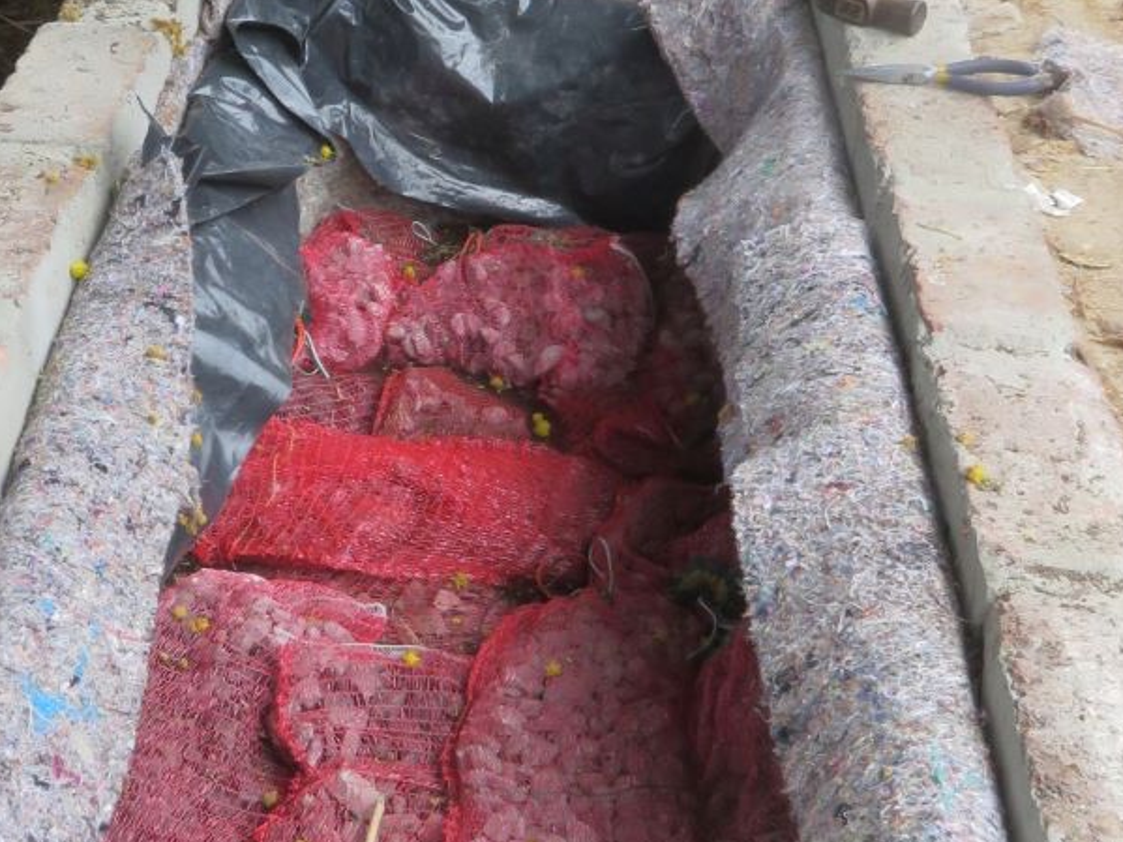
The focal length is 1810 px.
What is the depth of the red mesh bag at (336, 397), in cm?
352.9
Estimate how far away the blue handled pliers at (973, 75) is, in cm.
286.9
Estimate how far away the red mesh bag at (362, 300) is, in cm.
356.6
